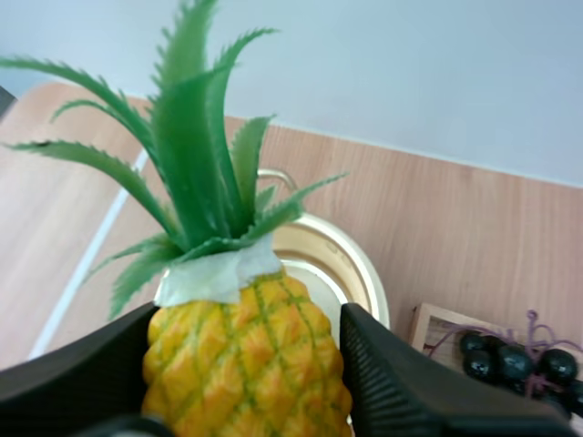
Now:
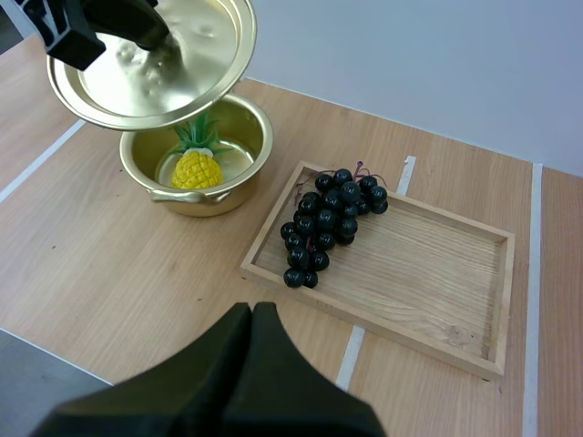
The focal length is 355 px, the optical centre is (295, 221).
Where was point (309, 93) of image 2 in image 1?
[404, 147]
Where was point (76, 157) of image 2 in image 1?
[100, 308]
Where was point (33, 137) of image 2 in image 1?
[42, 279]
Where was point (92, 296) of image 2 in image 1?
out of view
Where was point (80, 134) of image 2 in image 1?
[98, 267]
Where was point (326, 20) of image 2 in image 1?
[448, 59]
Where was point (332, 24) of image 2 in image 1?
[460, 64]
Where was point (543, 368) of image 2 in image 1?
out of view
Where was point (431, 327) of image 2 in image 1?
out of view
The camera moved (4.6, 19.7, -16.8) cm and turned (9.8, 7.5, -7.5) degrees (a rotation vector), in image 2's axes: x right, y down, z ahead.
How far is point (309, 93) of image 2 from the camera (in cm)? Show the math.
In image 1: (404, 147)
Lens distortion: small
Without the rotation = (404, 147) rotated by (-9.8, -7.5, 7.5) degrees = (358, 221)
Parallax in y = 221 - 93 = 128 px
Pixels from centre = 221 - 221 = 0 px
Depth = (focal length × move down - pixels from centre × move ahead) / parallax = (355 × 19.7 - 0 × (-16.8)) / 128 = (6993.5 - 0) / 128 = 6993.5 / 128 = 54.6 cm
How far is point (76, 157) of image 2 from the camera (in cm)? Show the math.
In image 1: (100, 308)
Lens distortion: small
Without the rotation = (100, 308) rotated by (-9.8, -7.5, 7.5) degrees = (5, 353)
Parallax in y = 353 - 157 = 196 px
Pixels from centre = 353 - 221 = 132 px
Depth = (focal length × move down - pixels from centre × move ahead) / parallax = (355 × 19.7 - 132 × (-16.8)) / 196 = (6993.5 - (-2217.6)) / 196 = 9211.1 / 196 = 47.0 cm
